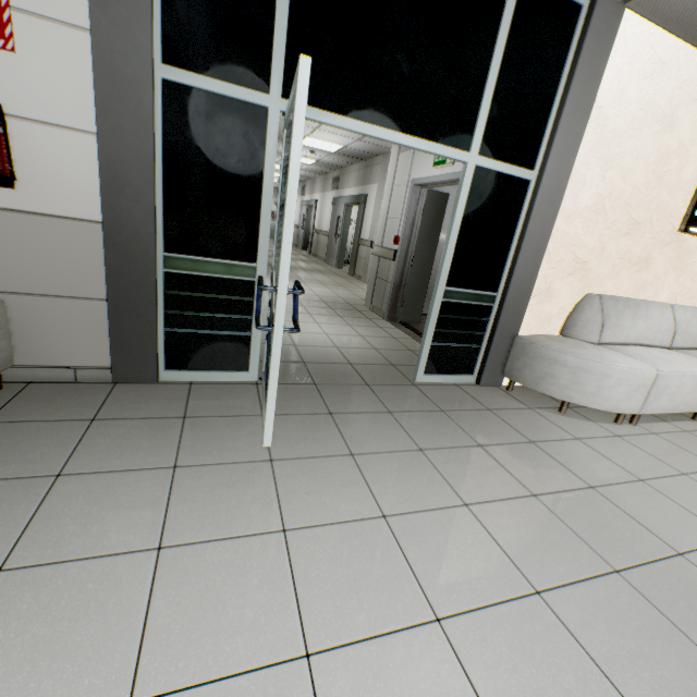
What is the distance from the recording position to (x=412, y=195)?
17.0 feet

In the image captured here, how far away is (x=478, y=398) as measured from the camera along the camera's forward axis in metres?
3.36

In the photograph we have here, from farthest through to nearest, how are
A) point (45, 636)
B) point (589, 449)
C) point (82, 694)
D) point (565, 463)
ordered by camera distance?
1. point (589, 449)
2. point (565, 463)
3. point (45, 636)
4. point (82, 694)

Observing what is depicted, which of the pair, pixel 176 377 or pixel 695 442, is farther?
pixel 695 442

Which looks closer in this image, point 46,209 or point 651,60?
point 46,209

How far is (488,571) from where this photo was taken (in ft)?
5.07

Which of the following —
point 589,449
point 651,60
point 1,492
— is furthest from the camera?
point 651,60

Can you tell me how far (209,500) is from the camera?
1.67m

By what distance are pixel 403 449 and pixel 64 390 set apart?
2318 mm

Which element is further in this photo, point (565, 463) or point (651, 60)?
point (651, 60)

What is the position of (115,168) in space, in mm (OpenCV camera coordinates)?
(-1419, -1100, 2127)

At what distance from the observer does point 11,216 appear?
6.80ft

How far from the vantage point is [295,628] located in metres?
1.20

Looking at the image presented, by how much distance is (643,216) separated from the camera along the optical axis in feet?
11.8

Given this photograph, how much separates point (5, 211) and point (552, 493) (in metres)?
3.69

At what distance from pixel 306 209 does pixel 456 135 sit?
15320 millimetres

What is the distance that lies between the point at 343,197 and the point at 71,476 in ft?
37.7

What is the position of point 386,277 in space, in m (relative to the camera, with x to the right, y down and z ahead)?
(0.64, -1.21, 5.91)

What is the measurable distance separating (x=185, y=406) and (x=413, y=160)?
4747 mm

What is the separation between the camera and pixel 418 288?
5.75 m

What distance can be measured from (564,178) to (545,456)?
2.42 m

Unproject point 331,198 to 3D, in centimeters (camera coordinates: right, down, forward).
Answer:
(-64, -571, 1328)

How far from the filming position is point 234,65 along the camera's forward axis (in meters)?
2.18
